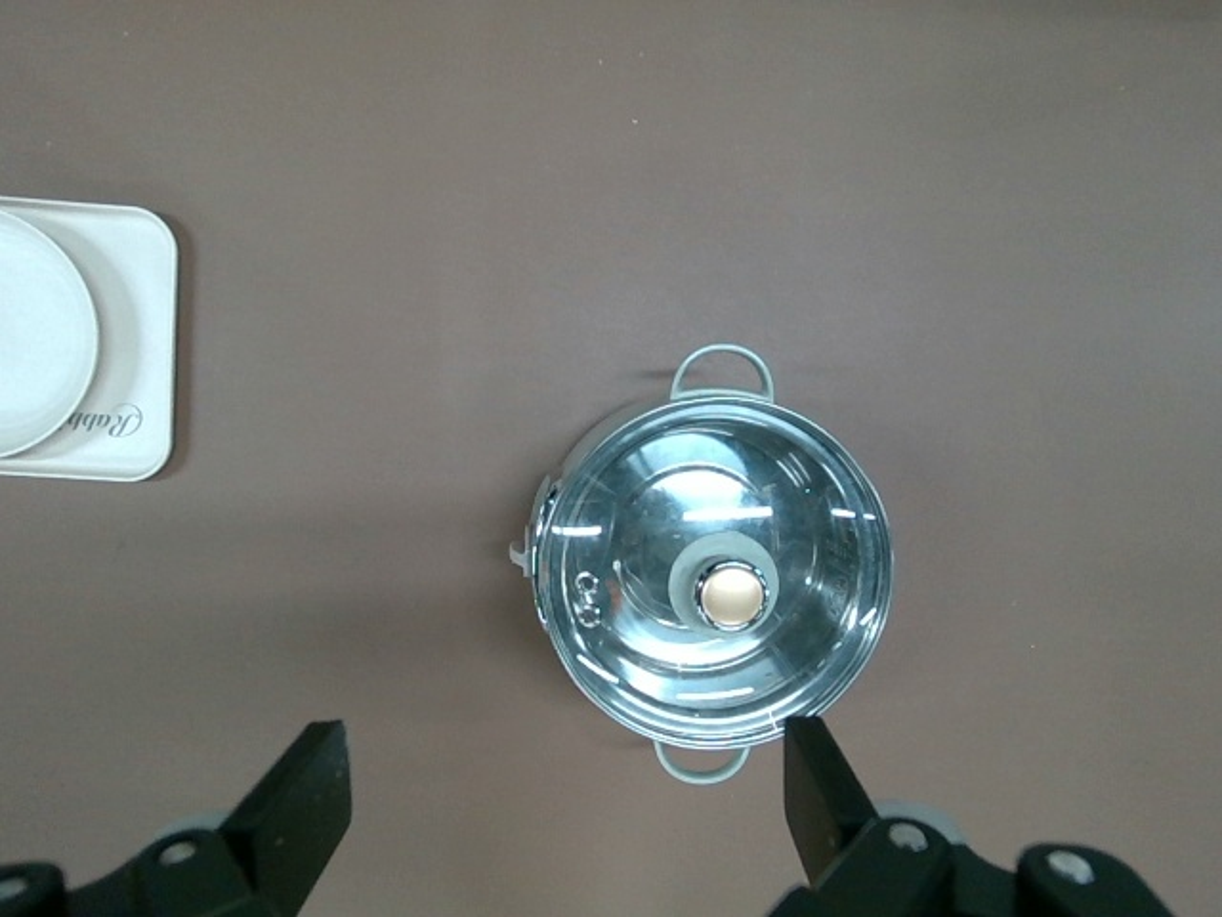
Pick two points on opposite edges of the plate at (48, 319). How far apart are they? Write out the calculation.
Actual span ≈ 15.5 cm
Edges: (49, 241), (49, 436)
Span in the image = 436 - 241 = 195 px
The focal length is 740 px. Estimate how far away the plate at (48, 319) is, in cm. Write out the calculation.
Depth = focal length * actual span / span in the image = 740 * 15.5 / 195 = 58.8 cm
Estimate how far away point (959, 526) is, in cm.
63.7
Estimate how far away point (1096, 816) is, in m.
0.660
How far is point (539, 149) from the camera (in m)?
0.600
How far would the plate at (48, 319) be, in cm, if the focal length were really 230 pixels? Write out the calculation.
Depth = focal length * actual span / span in the image = 230 * 15.5 / 195 = 18.3 cm
